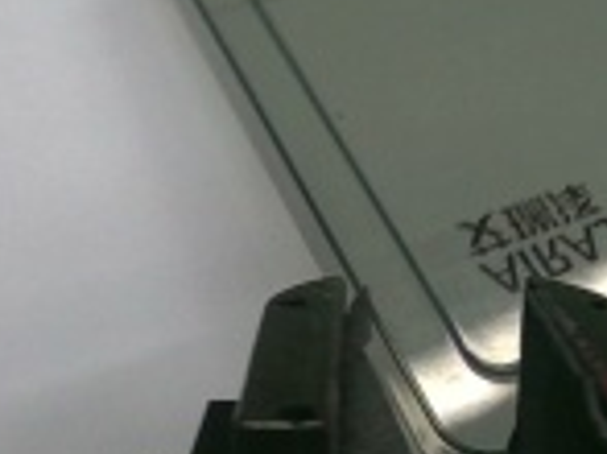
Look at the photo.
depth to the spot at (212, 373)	6in
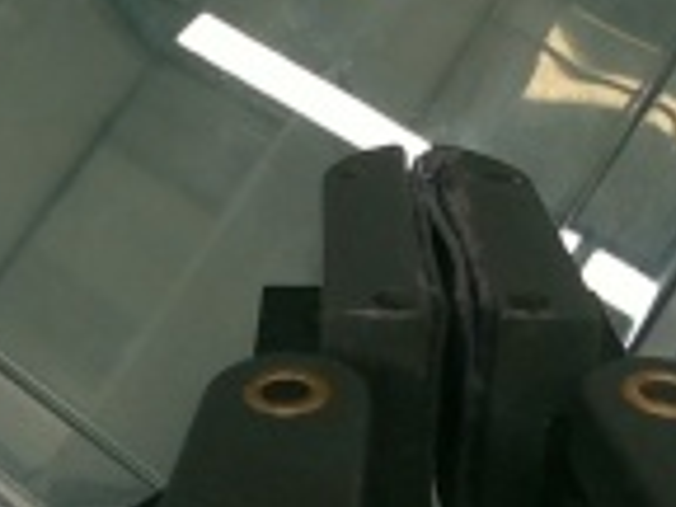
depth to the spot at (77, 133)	7in
